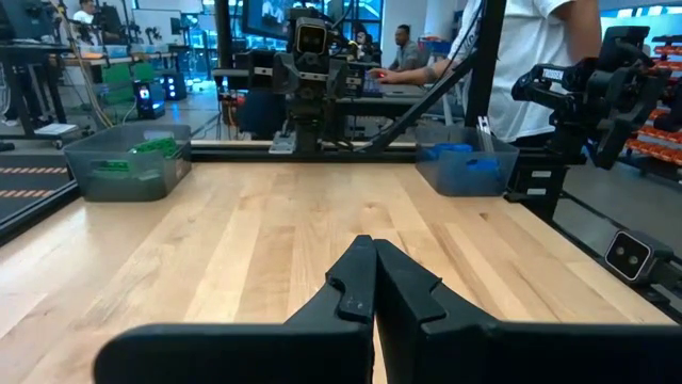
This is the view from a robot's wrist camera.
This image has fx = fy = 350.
whats closer to the camera pixel (135, 259) or pixel (173, 66) Pixel (135, 259)
Which one is farther, camera-wise: pixel (377, 276) or pixel (97, 81)? Pixel (97, 81)
does pixel (131, 95) sit further than 600 cm away from the lens No
What's the distance to pixel (33, 211) from the camera position? 46.8 cm
Let me know the depth of pixel (416, 352). 6.8 cm
Pixel (135, 259) is how far from pixel (33, 211)? 20.3 cm
